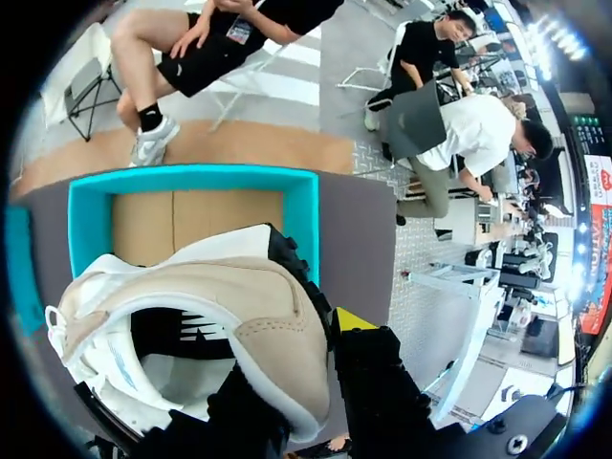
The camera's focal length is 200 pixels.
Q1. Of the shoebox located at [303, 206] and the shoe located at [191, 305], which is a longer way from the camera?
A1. the shoebox

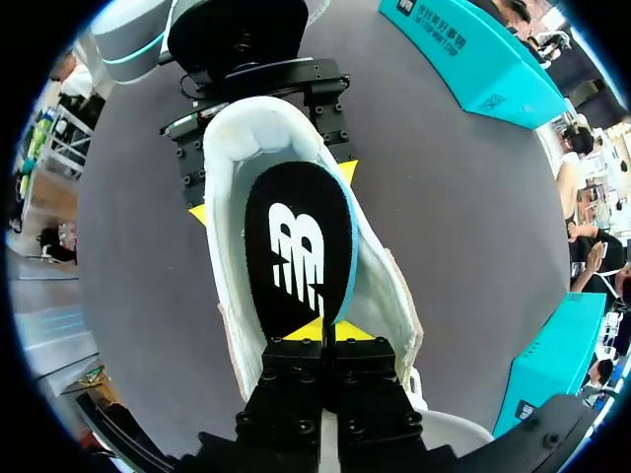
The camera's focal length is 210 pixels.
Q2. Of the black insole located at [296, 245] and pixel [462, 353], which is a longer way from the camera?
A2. pixel [462, 353]

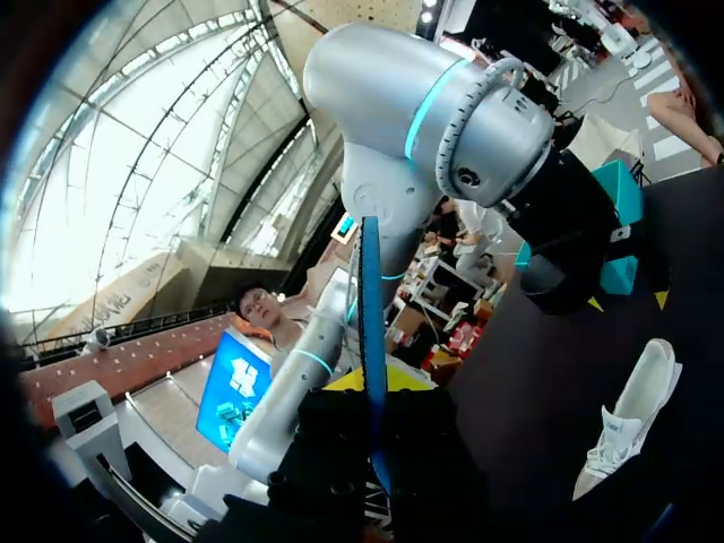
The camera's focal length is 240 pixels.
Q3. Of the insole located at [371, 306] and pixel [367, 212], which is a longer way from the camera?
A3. pixel [367, 212]

